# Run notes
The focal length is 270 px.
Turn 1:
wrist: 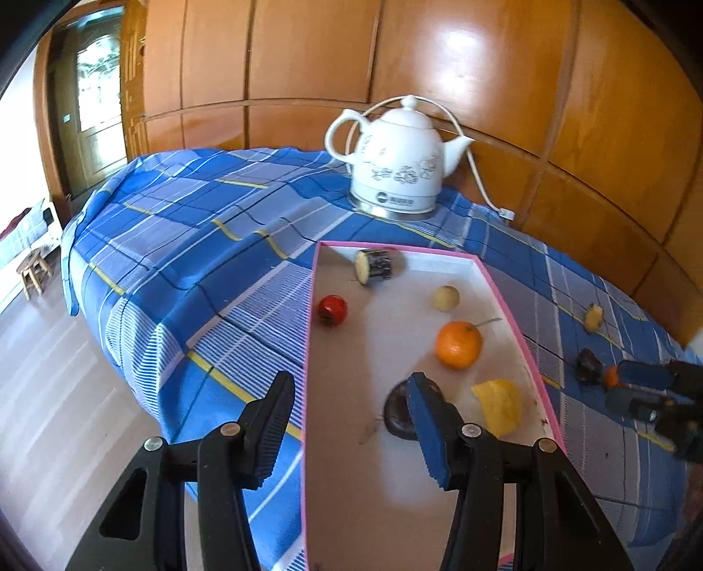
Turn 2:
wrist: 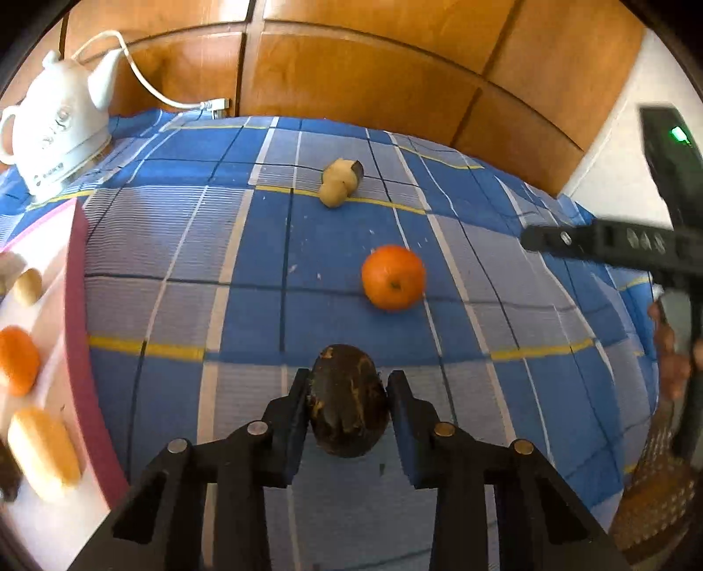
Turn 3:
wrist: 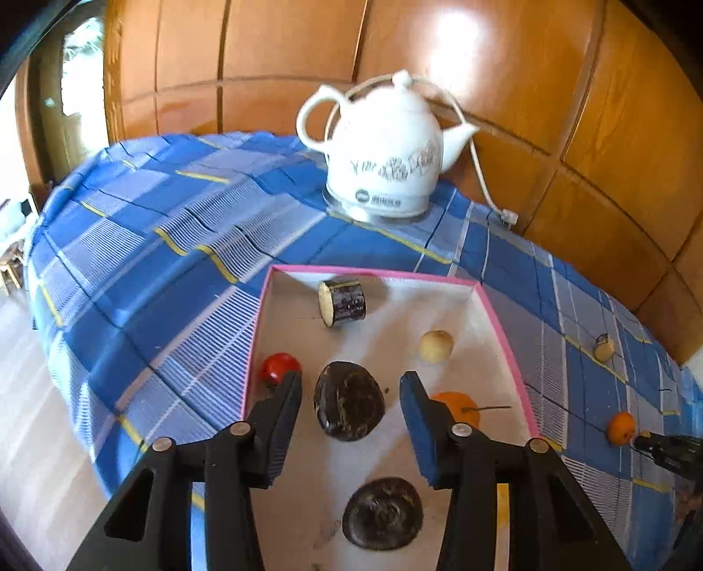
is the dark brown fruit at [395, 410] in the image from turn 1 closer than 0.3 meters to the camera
Yes
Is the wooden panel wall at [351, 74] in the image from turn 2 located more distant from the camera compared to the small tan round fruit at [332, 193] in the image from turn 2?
Yes
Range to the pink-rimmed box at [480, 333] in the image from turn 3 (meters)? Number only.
0.221
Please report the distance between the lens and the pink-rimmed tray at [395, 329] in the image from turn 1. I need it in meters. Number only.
0.241
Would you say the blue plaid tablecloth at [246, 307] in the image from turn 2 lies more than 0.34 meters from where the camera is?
No
